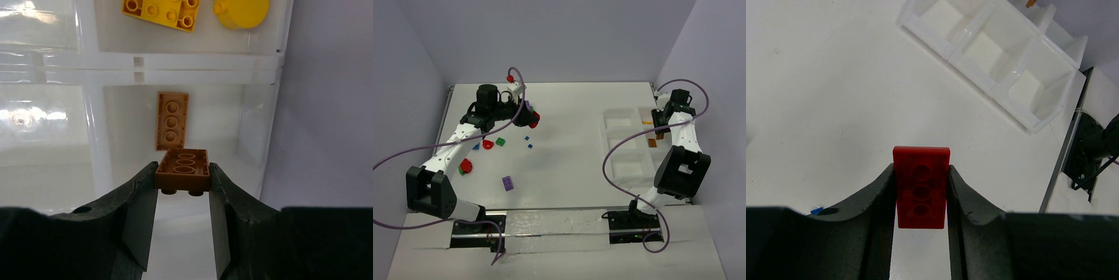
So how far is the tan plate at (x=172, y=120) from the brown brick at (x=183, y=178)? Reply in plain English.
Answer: Around 12.8 centimetres, point to point.
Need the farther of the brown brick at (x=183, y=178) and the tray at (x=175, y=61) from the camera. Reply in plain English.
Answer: I think the tray.
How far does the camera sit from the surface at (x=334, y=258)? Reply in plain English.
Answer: It's about 3.0 centimetres away.
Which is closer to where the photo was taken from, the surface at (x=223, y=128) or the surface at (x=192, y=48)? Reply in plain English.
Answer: Closer: the surface at (x=192, y=48)
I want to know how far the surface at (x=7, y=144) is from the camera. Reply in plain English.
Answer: About 23.3 centimetres from the camera.
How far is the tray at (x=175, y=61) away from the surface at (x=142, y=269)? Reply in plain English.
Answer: Around 12.8 centimetres.
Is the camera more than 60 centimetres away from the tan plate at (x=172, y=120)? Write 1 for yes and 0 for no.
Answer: 0
